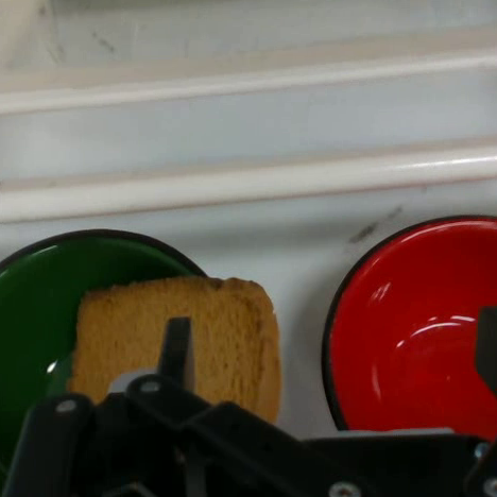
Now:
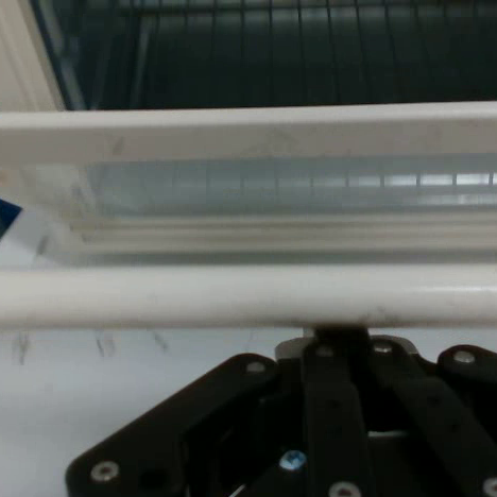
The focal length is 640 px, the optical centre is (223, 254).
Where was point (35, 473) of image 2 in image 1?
[14, 154]
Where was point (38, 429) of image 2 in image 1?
[12, 123]
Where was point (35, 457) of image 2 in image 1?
[12, 143]
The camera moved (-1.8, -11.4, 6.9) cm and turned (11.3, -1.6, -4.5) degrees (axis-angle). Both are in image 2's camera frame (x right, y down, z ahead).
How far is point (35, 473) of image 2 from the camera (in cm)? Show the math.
Match in image 1: (14, 154)
Lens distortion: small
Corrected for the turn = (14, 154) rotated by (-11.3, 1.6, 4.5) degrees = (40, 266)
Disparity in y = 266 - 473 = -207 px
Pixels from centre = 266 - 254 = 12 px
Depth = (focal length * move down - pixels from centre * move ahead) / disparity = (640 * (-11.4) - 12 * 6.9) / (-207) = (-7296 - 82.8) / (-207) = -7378.8 / (-207) = 35.6 cm
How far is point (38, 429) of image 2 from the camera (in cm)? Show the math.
Match in image 1: (12, 123)
Lens distortion: small
Corrected for the turn = (12, 123) rotated by (-11.3, 1.6, 4.5) degrees = (42, 237)
Disparity in y = 237 - 429 = -192 px
Pixels from centre = 237 - 254 = -17 px
Depth = (focal length * move down - pixels from centre * move ahead) / disparity = (640 * (-11.4) - (-17) * 6.9) / (-192) = (-7296 - (-117.3)) / (-192) = -7178.7 / (-192) = 37.4 cm
